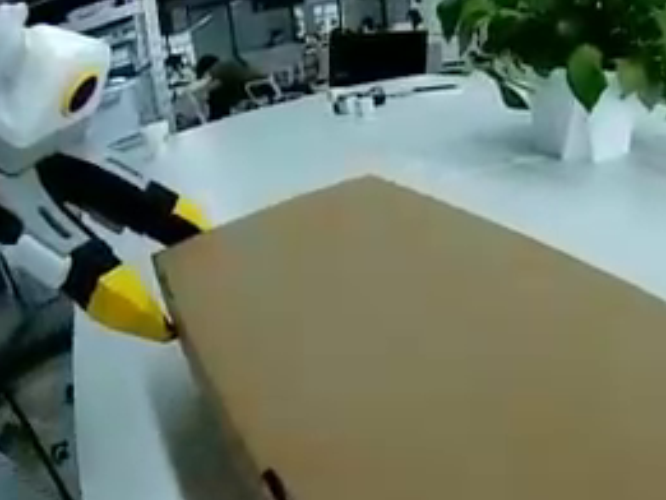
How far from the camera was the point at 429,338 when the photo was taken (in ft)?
0.558

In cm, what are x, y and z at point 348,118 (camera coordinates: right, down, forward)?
(2.3, -29.0, 116.7)

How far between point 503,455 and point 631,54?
58.5cm

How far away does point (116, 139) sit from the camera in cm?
215.8

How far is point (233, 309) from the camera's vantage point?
0.213m

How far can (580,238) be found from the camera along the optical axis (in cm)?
44.0

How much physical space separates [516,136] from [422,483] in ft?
2.547

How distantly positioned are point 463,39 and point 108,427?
0.606 meters

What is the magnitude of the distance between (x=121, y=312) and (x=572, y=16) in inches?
21.86

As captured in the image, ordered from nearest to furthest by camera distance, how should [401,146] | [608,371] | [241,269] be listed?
[608,371], [241,269], [401,146]

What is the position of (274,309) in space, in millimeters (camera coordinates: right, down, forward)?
(-23, 22, 208)

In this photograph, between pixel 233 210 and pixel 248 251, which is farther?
pixel 233 210

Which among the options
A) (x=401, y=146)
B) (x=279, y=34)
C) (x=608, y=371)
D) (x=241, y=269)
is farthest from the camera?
(x=279, y=34)

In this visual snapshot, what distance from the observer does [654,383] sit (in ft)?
0.410

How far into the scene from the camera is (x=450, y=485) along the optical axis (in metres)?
0.113

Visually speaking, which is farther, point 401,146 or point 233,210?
point 401,146

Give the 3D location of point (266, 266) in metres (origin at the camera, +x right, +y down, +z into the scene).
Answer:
(-0.030, 0.007, 0.243)

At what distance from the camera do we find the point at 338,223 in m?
0.275

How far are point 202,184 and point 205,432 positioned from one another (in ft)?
2.019

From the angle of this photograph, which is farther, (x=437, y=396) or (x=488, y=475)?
(x=437, y=396)

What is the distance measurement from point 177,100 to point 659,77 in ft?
17.737

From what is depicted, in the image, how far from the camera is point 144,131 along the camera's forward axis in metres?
1.259

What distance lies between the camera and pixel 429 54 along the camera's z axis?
2819 millimetres
